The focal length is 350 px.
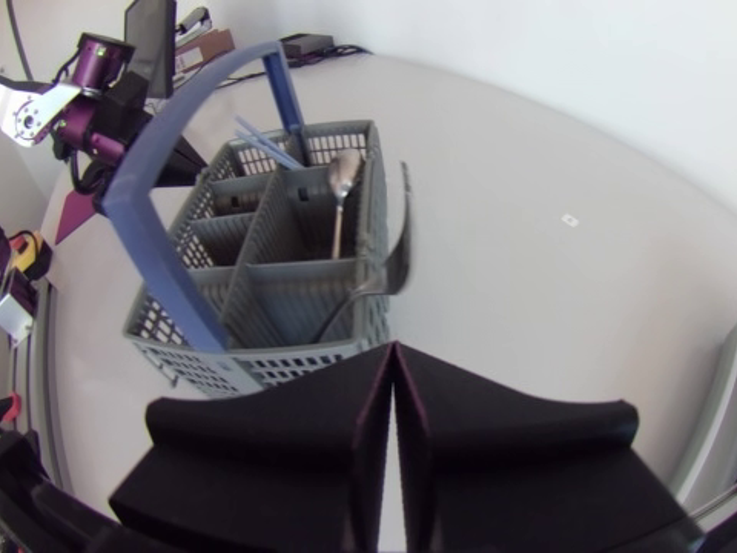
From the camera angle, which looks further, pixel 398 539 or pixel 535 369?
pixel 535 369

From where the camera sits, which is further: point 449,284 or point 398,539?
point 449,284

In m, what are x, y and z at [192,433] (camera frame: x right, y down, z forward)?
(-0.023, 0.021, 0.038)

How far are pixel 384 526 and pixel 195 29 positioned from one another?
1539mm

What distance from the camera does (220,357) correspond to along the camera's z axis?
179mm

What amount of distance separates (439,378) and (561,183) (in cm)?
41.1

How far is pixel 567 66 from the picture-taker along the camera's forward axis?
451 mm

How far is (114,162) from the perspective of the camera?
263 millimetres

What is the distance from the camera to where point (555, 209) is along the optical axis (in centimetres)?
35.4

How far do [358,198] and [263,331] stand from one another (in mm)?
116

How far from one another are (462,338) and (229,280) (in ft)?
0.602

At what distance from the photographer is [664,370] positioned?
214mm

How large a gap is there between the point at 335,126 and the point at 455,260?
0.168 meters

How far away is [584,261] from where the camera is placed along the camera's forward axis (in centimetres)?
30.2

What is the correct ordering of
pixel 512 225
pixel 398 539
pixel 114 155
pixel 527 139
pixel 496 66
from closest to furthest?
pixel 398 539
pixel 114 155
pixel 512 225
pixel 527 139
pixel 496 66

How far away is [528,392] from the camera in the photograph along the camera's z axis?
0.236 meters

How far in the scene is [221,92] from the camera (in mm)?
816

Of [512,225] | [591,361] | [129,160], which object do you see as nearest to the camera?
[129,160]

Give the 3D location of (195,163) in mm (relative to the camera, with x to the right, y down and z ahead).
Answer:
(-174, -109, 305)

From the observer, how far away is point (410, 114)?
1.782 ft

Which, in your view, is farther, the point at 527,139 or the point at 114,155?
the point at 527,139

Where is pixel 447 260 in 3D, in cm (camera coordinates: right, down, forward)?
(7.6, -1.5, 33.0)

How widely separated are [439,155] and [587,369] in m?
0.331
